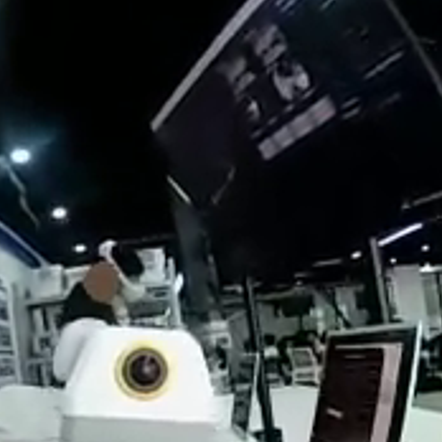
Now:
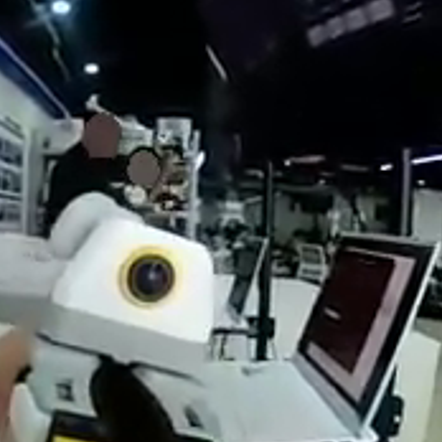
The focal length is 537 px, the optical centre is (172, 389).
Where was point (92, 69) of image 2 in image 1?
[61, 214]
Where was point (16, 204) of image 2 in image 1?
[8, 358]
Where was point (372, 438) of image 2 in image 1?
out of view
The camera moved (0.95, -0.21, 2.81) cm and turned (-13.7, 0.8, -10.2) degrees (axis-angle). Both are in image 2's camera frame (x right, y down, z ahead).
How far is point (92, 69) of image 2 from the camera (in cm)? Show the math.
Match in image 1: (61, 214)
Lens distortion: too large to triangulate
Estimated depth ≈ 412.0 cm
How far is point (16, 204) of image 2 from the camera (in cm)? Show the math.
Match in image 1: (8, 358)
Lens distortion: too large to triangulate
Estimated depth ≈ 371.0 cm
